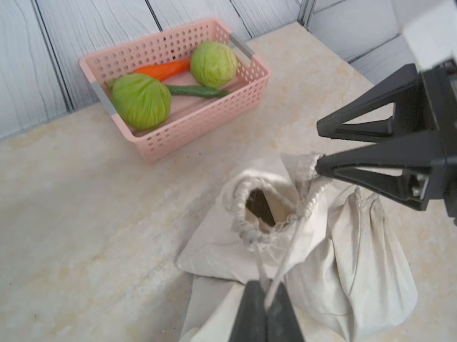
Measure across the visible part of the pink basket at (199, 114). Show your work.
Actual size ≈ 21.4 cm
Edge pixels: (156, 33), (209, 130)
Size in pixels = √((209 - 156)² + (130 - 33)²) = 111 px
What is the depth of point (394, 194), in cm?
17.9
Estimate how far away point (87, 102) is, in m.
0.503
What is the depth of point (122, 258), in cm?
36.1
